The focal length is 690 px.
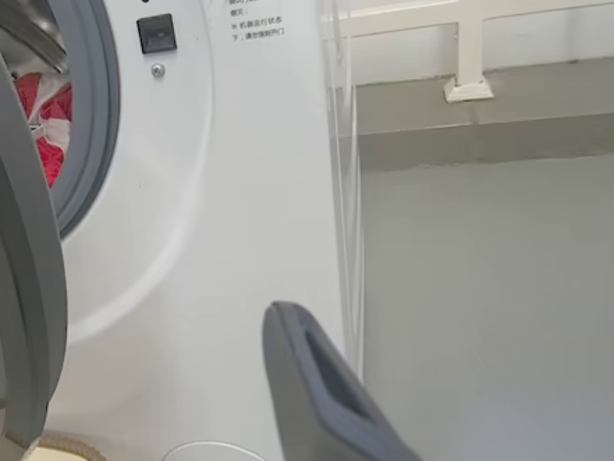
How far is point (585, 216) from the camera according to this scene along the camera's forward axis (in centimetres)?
103.8

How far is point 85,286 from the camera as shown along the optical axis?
48.2 centimetres

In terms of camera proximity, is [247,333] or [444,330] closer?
[247,333]

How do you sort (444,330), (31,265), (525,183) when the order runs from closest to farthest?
(31,265), (444,330), (525,183)

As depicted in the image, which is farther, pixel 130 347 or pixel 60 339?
pixel 130 347

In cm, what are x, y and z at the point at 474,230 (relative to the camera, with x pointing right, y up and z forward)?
(21.5, 0.0, 103.2)

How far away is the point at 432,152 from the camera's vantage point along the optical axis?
1.164 metres

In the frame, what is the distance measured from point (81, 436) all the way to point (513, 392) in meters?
0.425

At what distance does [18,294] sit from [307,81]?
209mm

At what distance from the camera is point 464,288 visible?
2.995 ft

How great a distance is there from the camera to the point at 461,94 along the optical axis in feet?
3.918

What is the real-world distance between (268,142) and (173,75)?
68mm

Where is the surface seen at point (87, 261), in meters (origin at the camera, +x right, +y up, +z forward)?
(-0.155, -0.023, 0.471)

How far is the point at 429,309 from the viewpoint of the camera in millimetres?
878

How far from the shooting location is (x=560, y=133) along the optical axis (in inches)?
46.85

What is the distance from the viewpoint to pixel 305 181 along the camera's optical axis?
0.409 m

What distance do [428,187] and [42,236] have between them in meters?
0.958
